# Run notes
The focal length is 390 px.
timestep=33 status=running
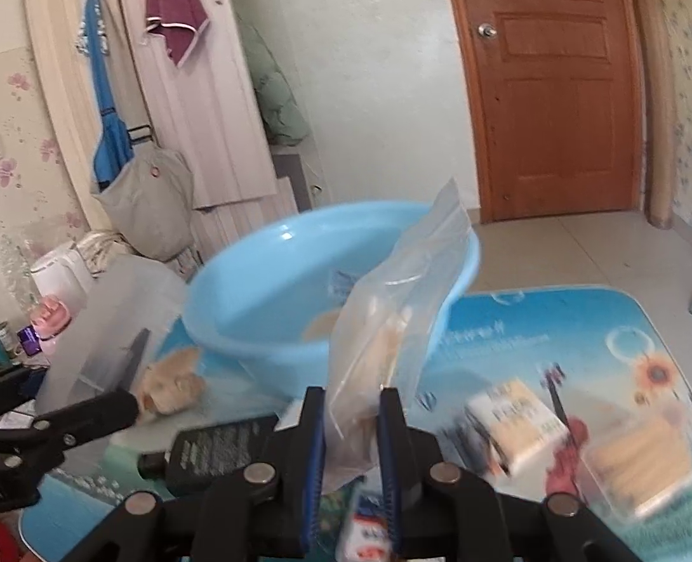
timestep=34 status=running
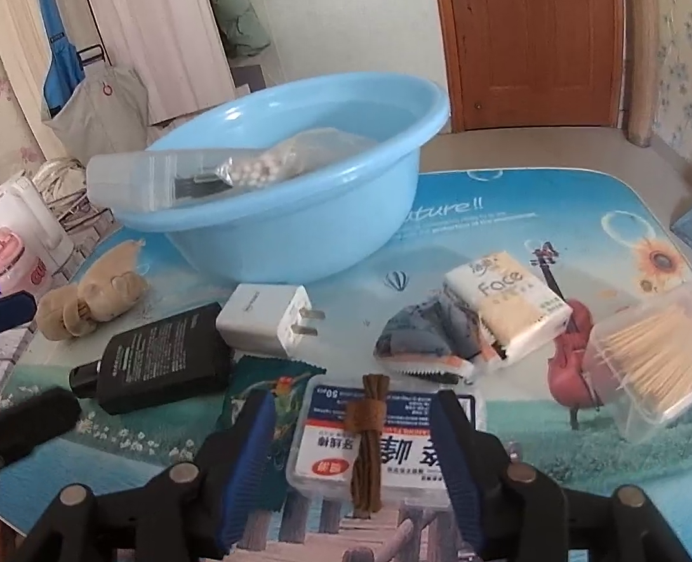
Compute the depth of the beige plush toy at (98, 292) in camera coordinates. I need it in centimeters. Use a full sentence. The depth of the beige plush toy at (98, 292) is 25.3 centimeters.
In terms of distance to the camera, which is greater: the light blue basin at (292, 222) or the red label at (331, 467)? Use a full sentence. Of the light blue basin at (292, 222) and the red label at (331, 467), the more distant from the viewpoint is the light blue basin.
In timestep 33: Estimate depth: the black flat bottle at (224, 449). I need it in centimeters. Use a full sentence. The z-distance from the camera to the black flat bottle at (224, 449) is 24.3 centimeters.
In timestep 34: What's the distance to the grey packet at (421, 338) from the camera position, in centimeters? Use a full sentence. The z-distance from the camera to the grey packet at (421, 338) is 16.8 centimeters.
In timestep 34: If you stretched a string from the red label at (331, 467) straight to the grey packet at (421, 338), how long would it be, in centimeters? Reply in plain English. Straight-line distance, the red label at (331, 467) to the grey packet at (421, 338): 6.8 centimeters.
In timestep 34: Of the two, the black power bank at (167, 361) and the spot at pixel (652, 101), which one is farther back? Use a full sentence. Of the black power bank at (167, 361) and the spot at pixel (652, 101), the more distant from the viewpoint is the spot at pixel (652, 101).
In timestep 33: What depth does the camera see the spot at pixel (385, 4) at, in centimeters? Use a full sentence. The distance between the lens and the spot at pixel (385, 4) is 124.7 centimeters.
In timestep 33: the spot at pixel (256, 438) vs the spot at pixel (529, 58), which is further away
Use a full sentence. Seen from the camera, of the spot at pixel (256, 438) and the spot at pixel (529, 58) the further one is the spot at pixel (529, 58).
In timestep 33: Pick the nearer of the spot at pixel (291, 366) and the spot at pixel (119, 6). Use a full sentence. Out of the spot at pixel (291, 366) and the spot at pixel (119, 6), closest to the camera is the spot at pixel (291, 366).
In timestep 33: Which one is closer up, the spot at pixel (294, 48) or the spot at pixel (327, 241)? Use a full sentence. Weighing the spot at pixel (294, 48) against the spot at pixel (327, 241) for camera distance, the nearer is the spot at pixel (327, 241).
